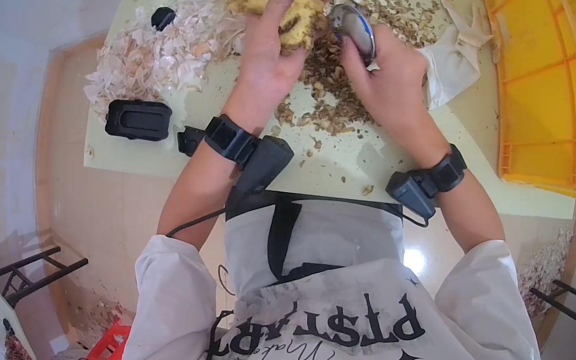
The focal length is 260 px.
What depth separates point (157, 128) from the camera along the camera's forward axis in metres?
0.311

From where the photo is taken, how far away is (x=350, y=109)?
30.4 cm

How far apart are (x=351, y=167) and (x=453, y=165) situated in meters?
0.126

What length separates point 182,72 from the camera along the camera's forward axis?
0.305 meters

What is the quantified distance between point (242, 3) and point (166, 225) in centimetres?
26.7

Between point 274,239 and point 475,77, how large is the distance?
41.7cm

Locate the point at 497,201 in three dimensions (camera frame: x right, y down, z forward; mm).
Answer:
(322, 33, 295)

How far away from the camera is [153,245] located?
0.905 ft

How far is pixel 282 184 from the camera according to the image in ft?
1.052

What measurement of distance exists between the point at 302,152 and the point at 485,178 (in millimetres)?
276

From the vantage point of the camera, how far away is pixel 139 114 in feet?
1.017

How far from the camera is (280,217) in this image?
0.457 m

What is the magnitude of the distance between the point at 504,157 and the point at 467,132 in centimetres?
8.1

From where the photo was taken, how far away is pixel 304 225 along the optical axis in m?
0.454

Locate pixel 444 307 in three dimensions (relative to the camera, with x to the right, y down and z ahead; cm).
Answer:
(19.3, 16.0, 24.6)

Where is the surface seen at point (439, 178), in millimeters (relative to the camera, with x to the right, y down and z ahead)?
(171, -2, 253)

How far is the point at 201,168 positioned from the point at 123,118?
175 millimetres

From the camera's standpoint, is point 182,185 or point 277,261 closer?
point 182,185

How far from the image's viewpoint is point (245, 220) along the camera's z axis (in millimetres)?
487
